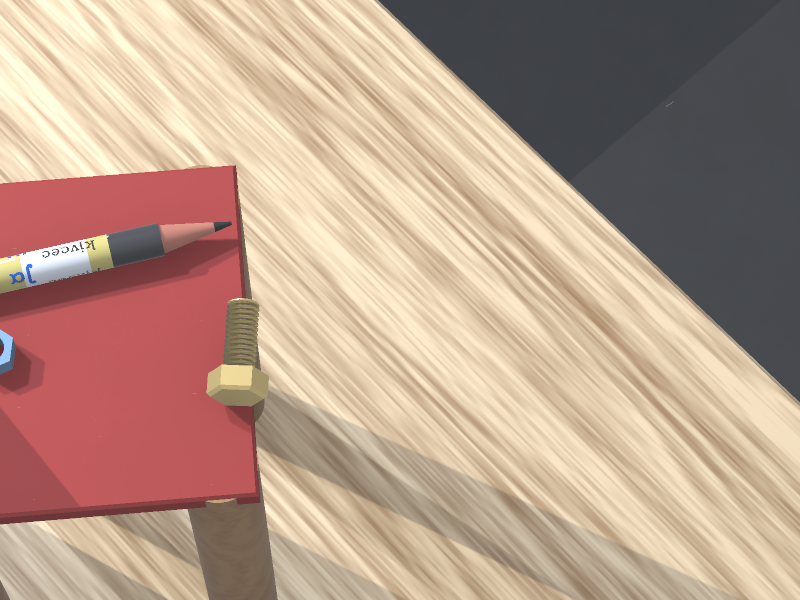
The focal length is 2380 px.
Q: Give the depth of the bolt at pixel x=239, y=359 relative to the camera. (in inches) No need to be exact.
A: 27 inches
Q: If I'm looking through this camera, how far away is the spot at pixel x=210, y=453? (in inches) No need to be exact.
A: 27 inches
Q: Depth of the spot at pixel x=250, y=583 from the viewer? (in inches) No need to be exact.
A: 31 inches
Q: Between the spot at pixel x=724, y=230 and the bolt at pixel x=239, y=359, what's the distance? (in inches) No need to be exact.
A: 39 inches
